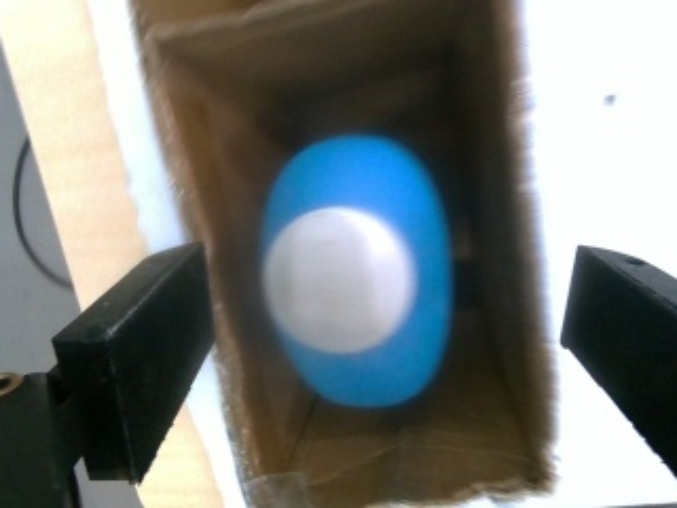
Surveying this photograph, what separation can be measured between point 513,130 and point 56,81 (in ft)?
1.07

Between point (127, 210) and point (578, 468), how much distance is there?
352 mm

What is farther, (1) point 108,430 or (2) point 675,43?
(2) point 675,43

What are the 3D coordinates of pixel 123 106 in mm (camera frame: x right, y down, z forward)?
(-143, -98, 306)

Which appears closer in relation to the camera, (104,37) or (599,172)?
(599,172)

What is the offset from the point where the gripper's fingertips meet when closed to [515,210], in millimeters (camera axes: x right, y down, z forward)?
(38, -20, 14)

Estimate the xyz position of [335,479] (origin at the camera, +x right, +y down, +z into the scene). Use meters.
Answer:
(-0.001, 0.079, 0.161)

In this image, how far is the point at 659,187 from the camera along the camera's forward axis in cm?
25.7

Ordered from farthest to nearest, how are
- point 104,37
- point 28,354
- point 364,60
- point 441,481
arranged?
point 28,354
point 104,37
point 364,60
point 441,481

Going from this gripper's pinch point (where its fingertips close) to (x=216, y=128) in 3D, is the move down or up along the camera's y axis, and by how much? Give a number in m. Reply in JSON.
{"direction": "up", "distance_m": 0.051}

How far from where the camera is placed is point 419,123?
27.2 cm

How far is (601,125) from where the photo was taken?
0.26 metres

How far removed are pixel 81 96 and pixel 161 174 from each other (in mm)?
82

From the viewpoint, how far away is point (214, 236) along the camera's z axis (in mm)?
141

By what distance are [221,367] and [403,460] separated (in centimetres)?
7.3

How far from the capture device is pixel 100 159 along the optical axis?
32.4 cm

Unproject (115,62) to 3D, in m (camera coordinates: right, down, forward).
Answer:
(-0.147, -0.126, 0.301)

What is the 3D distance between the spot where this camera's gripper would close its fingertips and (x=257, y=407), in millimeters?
72

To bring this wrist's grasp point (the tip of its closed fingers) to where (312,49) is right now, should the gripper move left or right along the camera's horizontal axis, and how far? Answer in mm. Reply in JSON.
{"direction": "left", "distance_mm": 21}

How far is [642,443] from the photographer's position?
0.937ft

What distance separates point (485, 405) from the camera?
182 millimetres

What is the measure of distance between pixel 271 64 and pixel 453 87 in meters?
0.12

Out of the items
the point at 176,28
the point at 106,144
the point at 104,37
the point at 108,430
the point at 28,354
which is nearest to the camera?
the point at 108,430

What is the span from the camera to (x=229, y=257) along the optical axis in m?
0.15

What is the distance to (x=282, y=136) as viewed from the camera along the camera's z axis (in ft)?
0.79

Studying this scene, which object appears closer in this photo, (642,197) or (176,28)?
(176,28)

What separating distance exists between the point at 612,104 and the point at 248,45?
212 millimetres
